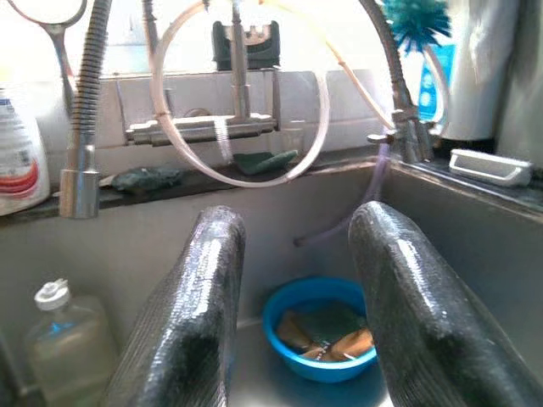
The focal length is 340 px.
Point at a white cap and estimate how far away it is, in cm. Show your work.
Pixel: (53, 296)
Edges: (48, 283), (56, 308)
Size in the image = √((56 - 48)² + (308 - 283)²) = 26 px
Actual size ≈ 2.5 cm
Distance from the camera = focal length × actual size / size in the image = 340 × 2.5 / 26 = 32.7 cm
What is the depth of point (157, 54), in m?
0.357
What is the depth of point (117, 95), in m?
0.384
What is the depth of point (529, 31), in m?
0.366
